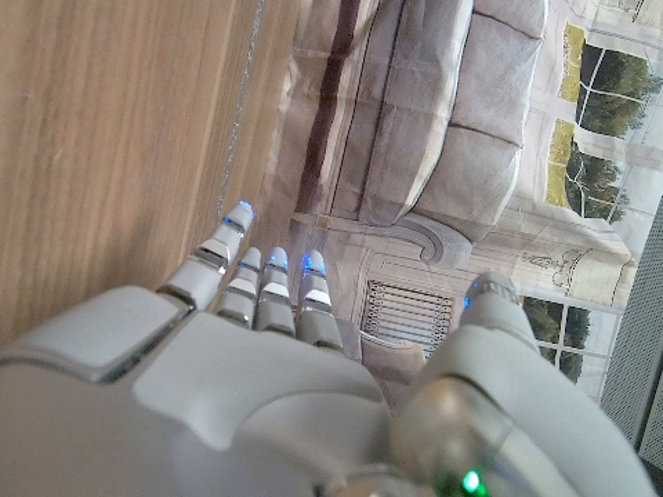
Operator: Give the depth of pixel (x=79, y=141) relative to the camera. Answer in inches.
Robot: 4.7 in
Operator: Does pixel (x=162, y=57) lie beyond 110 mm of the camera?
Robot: yes
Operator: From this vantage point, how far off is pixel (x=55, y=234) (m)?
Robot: 0.116 m
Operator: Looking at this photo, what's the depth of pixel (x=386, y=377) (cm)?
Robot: 62.4 cm
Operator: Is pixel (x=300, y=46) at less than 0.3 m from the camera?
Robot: no
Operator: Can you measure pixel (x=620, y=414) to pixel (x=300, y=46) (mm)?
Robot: 1640 mm
